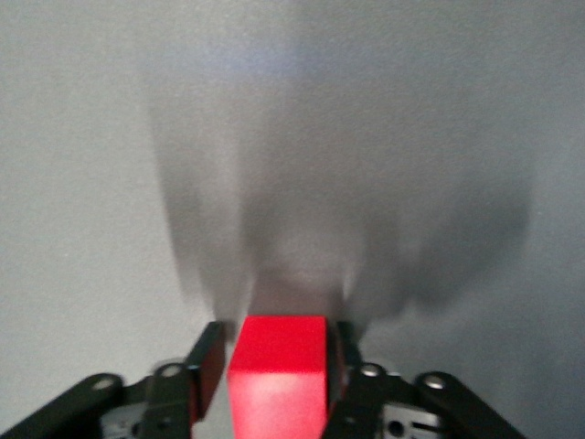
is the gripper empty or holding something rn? holding something
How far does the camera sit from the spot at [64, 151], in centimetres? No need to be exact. 14cm
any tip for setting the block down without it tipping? lower it flat, then release slowly
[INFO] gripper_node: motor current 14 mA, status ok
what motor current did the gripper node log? 14 mA
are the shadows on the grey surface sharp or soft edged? mostly soft edged
